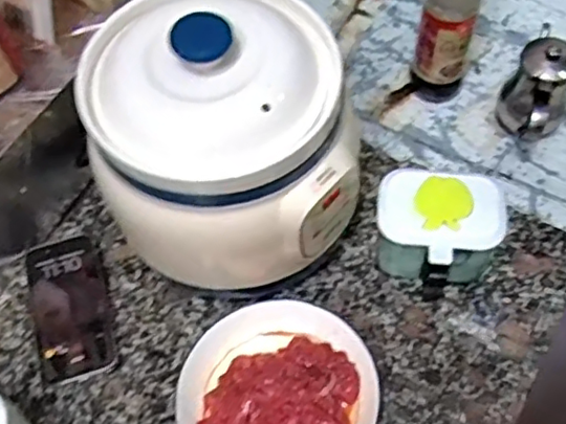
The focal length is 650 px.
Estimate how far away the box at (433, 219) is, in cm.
62.8
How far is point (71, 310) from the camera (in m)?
0.63
